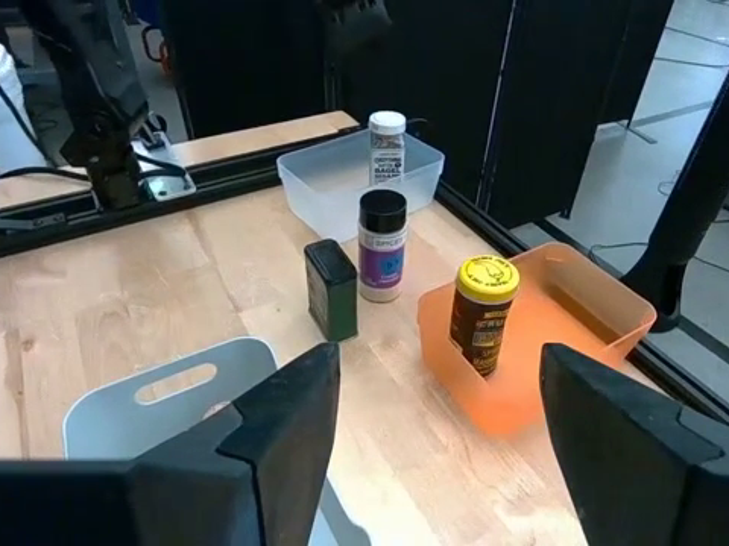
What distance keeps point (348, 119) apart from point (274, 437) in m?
0.838

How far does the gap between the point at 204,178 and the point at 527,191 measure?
1521 mm

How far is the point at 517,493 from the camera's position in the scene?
1.189 ft

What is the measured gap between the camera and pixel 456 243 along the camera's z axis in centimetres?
59.2

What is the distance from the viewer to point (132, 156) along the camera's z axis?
23.03 inches

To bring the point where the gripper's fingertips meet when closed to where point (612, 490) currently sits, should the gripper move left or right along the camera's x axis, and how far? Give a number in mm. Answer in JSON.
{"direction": "right", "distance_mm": 22}

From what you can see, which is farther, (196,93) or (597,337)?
(196,93)

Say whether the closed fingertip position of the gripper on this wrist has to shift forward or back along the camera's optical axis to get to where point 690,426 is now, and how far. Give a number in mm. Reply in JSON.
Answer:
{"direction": "back", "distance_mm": 44}

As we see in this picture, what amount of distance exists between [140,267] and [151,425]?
0.238m

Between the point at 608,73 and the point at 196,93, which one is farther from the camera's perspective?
the point at 608,73

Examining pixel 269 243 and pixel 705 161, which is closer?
pixel 269 243

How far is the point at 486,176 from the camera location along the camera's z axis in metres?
1.750

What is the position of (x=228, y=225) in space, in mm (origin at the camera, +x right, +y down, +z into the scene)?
(-166, -59, 616)

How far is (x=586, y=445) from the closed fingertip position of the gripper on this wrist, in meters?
0.036

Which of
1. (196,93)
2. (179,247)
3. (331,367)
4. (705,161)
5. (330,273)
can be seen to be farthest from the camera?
(196,93)

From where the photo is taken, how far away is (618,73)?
8.299 ft

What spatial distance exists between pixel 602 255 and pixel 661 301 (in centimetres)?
39.9

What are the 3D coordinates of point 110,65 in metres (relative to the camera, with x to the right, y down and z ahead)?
(-0.262, -0.214, 0.520)

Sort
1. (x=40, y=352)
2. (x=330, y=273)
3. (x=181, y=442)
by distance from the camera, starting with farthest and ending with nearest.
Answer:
(x=40, y=352) → (x=330, y=273) → (x=181, y=442)

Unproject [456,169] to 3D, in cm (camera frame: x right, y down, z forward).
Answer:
(31.8, -35.8, 167.8)

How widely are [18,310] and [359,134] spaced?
1.460 ft

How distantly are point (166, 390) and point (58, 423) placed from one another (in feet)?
0.329

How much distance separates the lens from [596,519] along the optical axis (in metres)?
0.079

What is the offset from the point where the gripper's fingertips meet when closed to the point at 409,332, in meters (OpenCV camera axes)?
(0.028, 0.040, 0.375)

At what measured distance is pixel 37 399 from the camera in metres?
0.423

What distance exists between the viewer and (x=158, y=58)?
310.0 centimetres

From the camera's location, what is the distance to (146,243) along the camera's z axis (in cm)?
58.7
